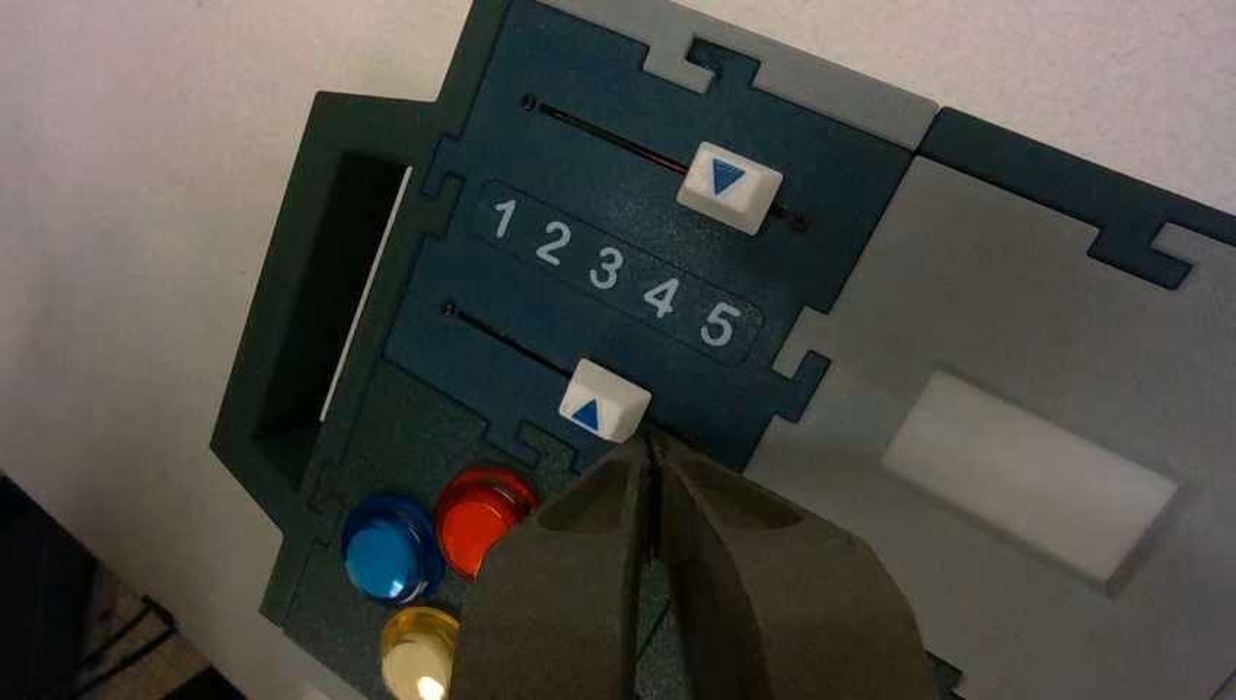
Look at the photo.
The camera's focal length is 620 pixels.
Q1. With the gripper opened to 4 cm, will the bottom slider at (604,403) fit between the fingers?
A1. yes

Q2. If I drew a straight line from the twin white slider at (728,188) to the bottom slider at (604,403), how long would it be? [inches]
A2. I get 2.1 in.

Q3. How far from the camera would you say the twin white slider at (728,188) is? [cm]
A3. Roughly 12.5 cm.

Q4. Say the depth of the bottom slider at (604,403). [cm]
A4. Its depth is about 14.1 cm.

